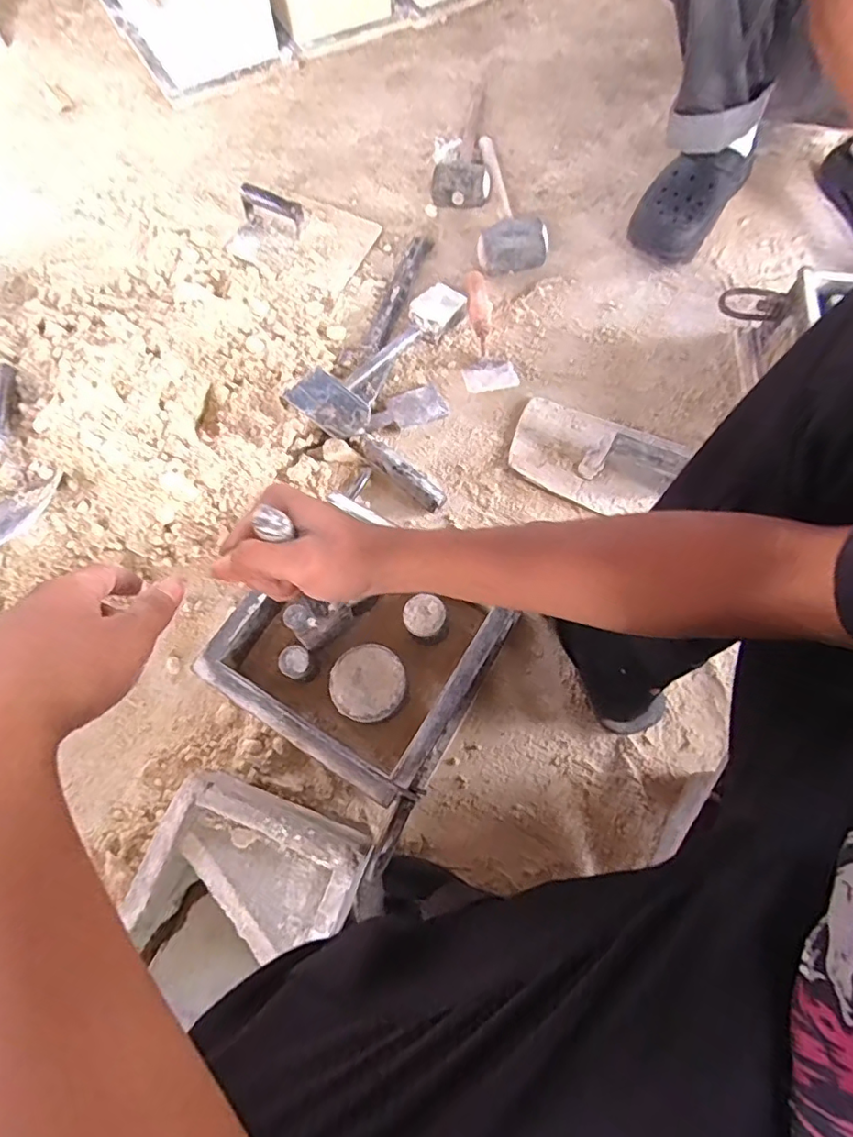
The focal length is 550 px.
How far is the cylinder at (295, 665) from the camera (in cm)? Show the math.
Edge pixels: (277, 663), (317, 663)
Actual size ≈ 4.2 cm
Size in pixels = 317 - 277 = 40 px
Depth = focal length × actual size / size in pixels = 550 × 4.2 / 40 = 57.8 cm
